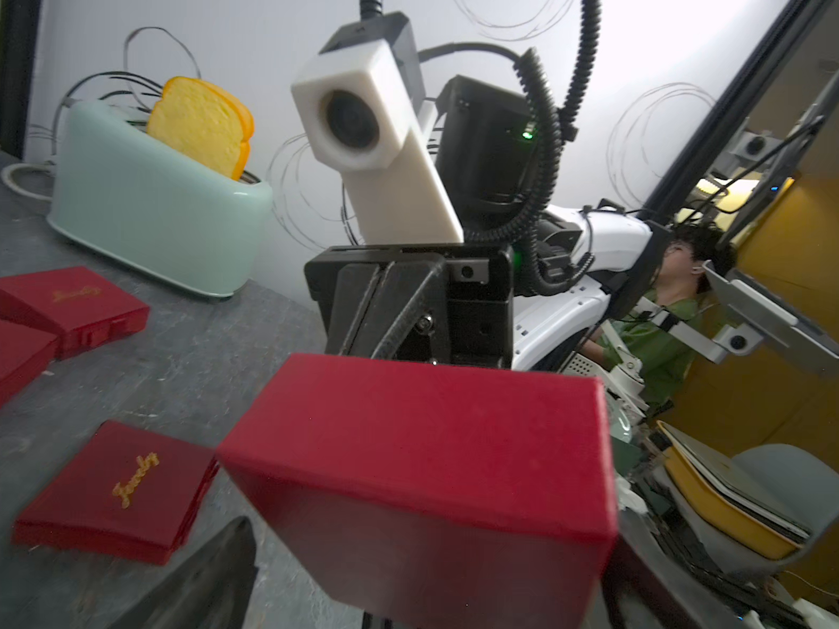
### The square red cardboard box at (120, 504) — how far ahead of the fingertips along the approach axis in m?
0.103 m

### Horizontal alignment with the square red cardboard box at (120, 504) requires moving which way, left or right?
left

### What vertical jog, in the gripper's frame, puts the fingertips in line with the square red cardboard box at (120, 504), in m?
0.125 m down

